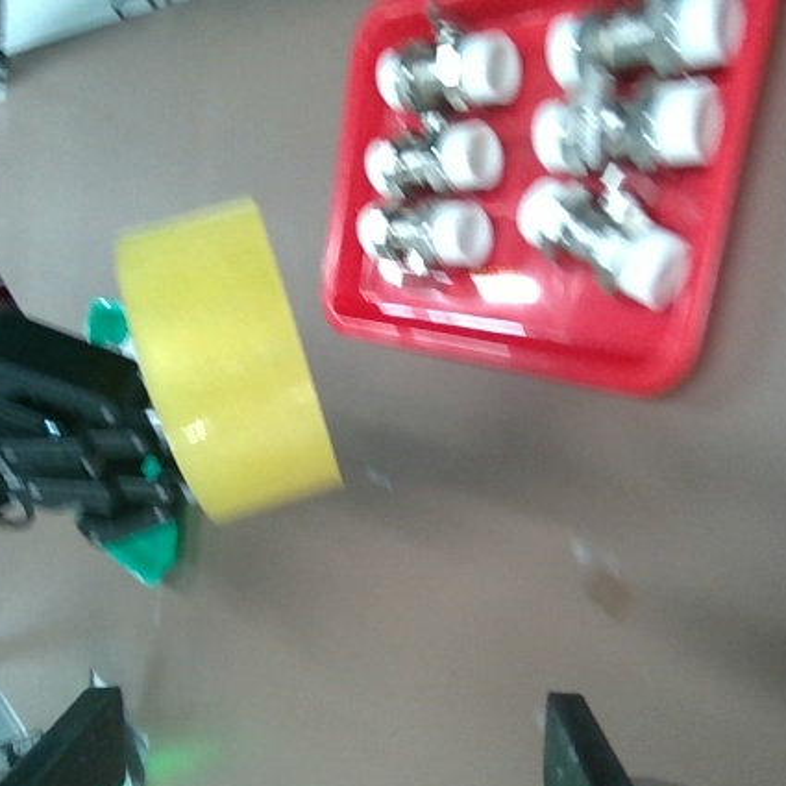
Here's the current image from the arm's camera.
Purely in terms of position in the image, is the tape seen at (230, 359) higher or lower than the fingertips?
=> Higher
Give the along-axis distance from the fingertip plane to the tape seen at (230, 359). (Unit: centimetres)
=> 9.4 centimeters
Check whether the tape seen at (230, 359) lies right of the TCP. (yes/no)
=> No
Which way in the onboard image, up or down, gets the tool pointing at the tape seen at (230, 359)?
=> Up
